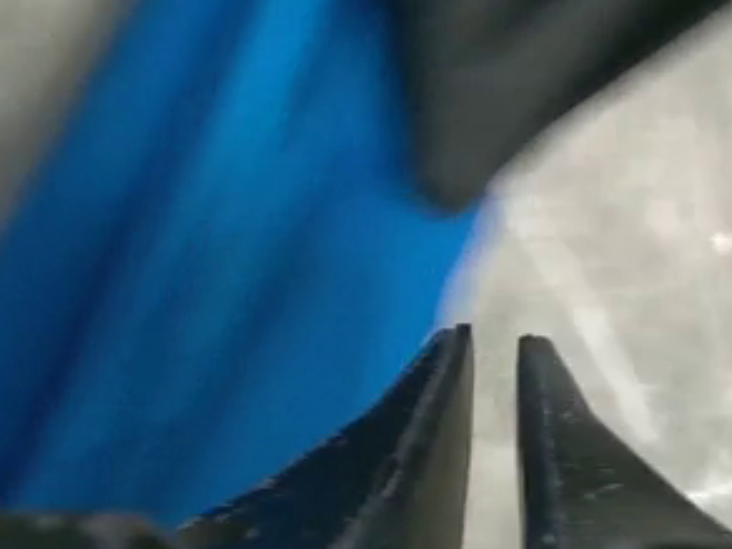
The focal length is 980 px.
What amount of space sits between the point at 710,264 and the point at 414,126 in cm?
17.5

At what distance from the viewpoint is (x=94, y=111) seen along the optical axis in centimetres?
14.8

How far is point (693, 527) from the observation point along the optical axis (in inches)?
2.99

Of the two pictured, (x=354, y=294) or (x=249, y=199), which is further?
(x=354, y=294)

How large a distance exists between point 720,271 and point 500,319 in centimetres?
13.1

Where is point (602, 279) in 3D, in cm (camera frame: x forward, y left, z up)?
(26.3, -6.5, -0.1)

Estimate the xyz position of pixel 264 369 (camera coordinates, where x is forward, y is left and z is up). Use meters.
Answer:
(0.168, 0.016, -0.016)

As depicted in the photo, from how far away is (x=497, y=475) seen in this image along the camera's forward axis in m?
0.232

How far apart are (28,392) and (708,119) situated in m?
0.240

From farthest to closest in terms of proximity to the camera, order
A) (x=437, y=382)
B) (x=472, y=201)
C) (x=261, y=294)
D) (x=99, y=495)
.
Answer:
(x=472, y=201)
(x=261, y=294)
(x=99, y=495)
(x=437, y=382)

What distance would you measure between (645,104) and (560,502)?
0.709 feet

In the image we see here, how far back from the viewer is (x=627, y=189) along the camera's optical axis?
272 millimetres

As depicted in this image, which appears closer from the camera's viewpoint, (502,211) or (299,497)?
(299,497)

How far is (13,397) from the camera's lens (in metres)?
0.138

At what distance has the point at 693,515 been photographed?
0.081m

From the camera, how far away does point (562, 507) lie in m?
0.081

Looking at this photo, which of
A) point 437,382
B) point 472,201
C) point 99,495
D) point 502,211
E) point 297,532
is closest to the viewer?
point 297,532

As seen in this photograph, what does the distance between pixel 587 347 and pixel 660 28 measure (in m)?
0.111

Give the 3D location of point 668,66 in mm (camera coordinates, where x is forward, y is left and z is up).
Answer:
(287, -91, 63)

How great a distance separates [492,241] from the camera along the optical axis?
0.737 ft

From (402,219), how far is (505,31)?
0.136ft

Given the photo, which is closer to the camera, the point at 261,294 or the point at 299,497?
the point at 299,497

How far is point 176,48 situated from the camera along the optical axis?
15.3 cm
